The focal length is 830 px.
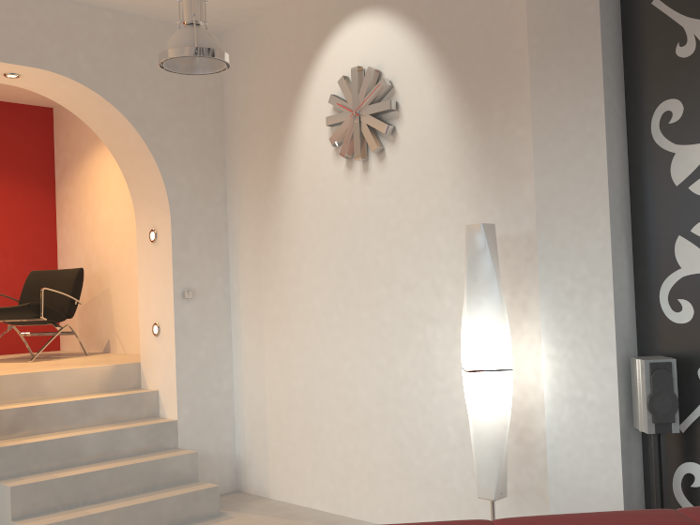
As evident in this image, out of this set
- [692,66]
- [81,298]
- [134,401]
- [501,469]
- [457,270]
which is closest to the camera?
[692,66]

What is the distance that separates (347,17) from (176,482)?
3.31 m

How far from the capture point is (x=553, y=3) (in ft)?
13.3

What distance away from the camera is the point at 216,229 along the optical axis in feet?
20.7

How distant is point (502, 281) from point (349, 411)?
1.49 meters

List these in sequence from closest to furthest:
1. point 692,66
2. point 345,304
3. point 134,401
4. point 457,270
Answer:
1. point 692,66
2. point 457,270
3. point 345,304
4. point 134,401

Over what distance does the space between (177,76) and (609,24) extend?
334cm

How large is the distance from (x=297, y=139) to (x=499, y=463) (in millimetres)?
2747

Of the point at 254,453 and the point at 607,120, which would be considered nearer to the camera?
the point at 607,120

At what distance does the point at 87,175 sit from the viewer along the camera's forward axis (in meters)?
8.06

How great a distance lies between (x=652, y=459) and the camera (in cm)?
370

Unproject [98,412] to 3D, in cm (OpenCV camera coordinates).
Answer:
(-176, 106, 584)

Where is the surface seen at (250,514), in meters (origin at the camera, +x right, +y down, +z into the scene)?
(-0.67, 1.70, 5.59)

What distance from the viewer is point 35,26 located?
5.43 metres

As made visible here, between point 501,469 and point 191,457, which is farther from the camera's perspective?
point 191,457

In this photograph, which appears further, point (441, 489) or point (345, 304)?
point (345, 304)

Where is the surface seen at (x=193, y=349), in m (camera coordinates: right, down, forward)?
(-1.15, 0.64, 6.11)

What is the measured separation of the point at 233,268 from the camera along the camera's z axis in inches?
249

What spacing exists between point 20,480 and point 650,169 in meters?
4.02

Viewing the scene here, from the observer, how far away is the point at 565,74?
4020 millimetres

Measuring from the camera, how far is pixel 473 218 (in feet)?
15.3

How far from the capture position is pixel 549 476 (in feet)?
13.4

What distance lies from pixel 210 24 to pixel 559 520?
4792 mm
